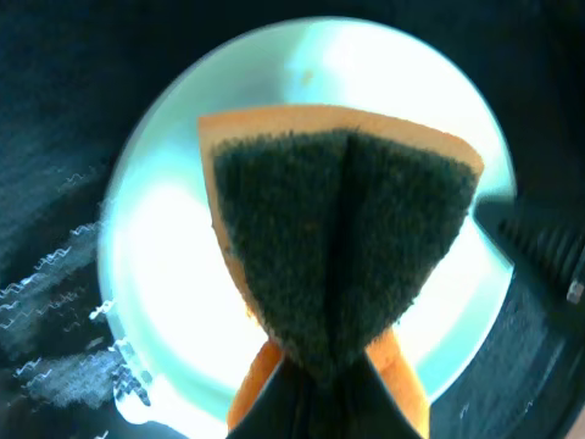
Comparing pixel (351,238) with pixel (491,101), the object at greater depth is pixel (491,101).
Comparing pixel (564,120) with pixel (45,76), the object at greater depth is pixel (564,120).
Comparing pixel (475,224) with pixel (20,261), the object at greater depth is pixel (475,224).
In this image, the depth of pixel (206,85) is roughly 0.17 m.
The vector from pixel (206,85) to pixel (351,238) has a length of 0.12 m.
